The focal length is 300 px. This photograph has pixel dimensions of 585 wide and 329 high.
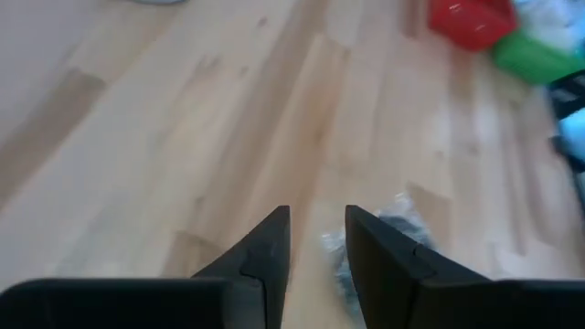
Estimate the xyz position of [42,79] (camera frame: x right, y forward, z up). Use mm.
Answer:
(-179, 208, 63)

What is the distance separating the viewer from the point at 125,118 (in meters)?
0.216

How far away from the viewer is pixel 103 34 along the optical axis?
24.2 centimetres

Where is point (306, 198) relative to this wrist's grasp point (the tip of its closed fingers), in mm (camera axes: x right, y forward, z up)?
(0, 126, -6)

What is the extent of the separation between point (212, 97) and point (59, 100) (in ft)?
0.347

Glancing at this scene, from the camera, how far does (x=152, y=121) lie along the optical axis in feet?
0.727

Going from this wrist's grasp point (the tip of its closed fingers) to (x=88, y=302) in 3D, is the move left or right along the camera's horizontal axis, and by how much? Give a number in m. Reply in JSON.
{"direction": "left", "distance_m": 0.034}

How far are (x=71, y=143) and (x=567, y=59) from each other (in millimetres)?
577

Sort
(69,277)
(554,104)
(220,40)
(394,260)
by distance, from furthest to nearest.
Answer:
(554,104) > (220,40) > (69,277) > (394,260)

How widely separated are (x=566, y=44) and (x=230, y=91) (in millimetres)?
457

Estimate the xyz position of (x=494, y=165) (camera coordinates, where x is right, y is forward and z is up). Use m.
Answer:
(0.227, 0.333, 0.002)

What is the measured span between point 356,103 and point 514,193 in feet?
0.667

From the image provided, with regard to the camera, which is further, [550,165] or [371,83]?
[550,165]

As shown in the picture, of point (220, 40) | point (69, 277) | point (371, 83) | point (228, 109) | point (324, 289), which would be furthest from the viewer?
point (371, 83)

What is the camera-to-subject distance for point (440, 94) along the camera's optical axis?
36.1 centimetres

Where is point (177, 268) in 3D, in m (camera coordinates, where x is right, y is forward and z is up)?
(-0.072, 0.183, -0.063)

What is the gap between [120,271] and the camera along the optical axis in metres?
0.172

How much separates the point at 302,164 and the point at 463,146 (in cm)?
20.3

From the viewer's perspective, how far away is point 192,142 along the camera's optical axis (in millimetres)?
225

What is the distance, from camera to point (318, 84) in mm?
298

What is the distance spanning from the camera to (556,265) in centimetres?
29.3

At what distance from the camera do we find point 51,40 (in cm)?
22.4

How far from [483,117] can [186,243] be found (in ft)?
1.232

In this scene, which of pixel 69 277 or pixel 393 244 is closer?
pixel 393 244

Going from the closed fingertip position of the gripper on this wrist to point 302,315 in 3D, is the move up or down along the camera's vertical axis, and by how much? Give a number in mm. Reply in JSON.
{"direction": "down", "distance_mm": 79}

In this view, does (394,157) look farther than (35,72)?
Yes

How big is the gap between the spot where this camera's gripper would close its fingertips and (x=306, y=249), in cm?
11.4
